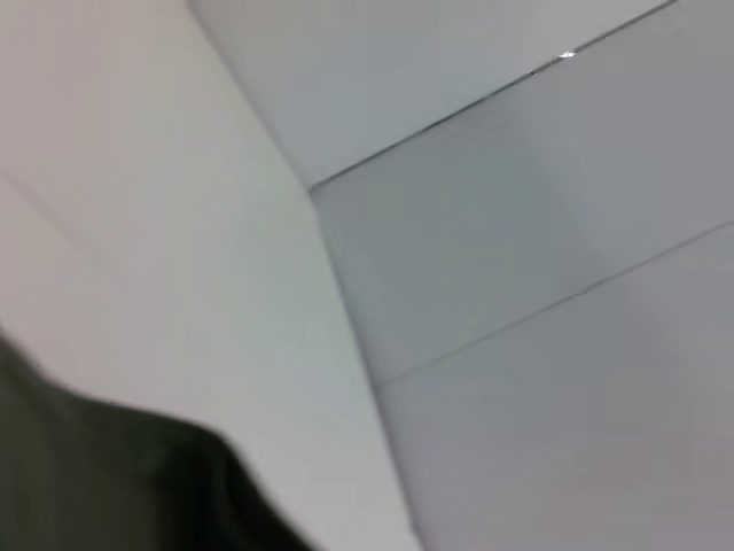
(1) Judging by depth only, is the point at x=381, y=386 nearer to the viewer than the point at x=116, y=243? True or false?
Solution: false
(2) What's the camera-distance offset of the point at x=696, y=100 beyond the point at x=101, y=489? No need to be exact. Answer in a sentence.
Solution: In this image, the point at x=696, y=100 is behind the point at x=101, y=489 by roughly 25 inches.
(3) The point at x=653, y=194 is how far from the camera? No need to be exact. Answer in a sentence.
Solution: The z-distance from the camera to the point at x=653, y=194 is 35 inches.
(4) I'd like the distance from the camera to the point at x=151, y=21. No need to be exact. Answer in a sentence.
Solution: The point at x=151, y=21 has a depth from the camera of 30 inches.
